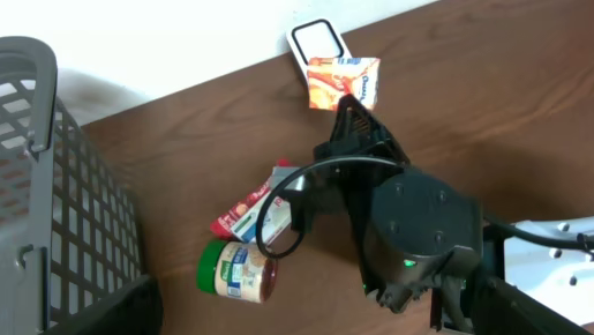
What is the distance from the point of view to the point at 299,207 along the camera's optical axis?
0.38 m

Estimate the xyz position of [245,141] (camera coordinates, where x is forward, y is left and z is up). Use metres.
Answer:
(0.640, 0.087, 0.044)

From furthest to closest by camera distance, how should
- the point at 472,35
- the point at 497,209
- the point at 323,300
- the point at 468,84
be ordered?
1. the point at 472,35
2. the point at 468,84
3. the point at 497,209
4. the point at 323,300

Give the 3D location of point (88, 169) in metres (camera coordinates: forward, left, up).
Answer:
(0.411, 0.224, -0.002)

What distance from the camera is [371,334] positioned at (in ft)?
1.49

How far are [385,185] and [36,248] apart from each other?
0.25 meters

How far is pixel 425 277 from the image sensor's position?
24.0 cm

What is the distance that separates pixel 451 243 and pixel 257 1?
1.846 feet

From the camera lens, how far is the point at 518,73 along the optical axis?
2.123ft

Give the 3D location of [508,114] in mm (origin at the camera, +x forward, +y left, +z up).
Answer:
(602, -351, 87)

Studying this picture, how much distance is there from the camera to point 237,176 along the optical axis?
605 mm

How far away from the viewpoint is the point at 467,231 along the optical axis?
0.21 metres

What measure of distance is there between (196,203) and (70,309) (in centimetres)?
29.5

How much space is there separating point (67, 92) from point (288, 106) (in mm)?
378

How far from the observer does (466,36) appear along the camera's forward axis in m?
0.71

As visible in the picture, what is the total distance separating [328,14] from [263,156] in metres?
0.31

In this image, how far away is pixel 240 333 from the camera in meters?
0.48

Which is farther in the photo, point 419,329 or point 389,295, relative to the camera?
point 419,329

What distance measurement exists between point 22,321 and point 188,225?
0.32m

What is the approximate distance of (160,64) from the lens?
0.67m

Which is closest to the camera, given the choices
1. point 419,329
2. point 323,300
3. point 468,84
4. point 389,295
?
point 389,295

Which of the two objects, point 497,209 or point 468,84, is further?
point 468,84
